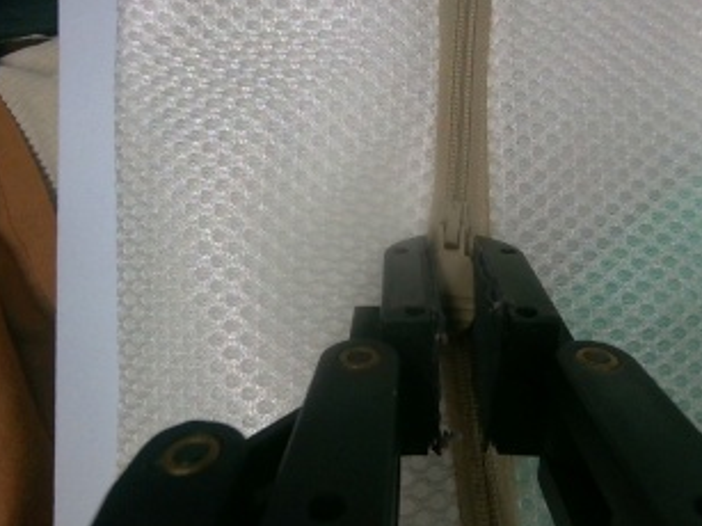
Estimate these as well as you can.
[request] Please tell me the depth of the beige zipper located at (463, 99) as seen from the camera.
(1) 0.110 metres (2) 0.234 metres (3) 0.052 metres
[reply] 1
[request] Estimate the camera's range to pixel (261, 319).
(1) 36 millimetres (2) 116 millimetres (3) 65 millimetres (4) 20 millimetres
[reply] 2
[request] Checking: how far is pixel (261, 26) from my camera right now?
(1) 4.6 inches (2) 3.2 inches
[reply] 1
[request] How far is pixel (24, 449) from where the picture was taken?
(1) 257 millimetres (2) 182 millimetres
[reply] 2
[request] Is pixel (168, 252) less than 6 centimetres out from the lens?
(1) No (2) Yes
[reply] 1
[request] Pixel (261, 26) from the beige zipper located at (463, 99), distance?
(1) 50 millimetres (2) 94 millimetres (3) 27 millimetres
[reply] 1
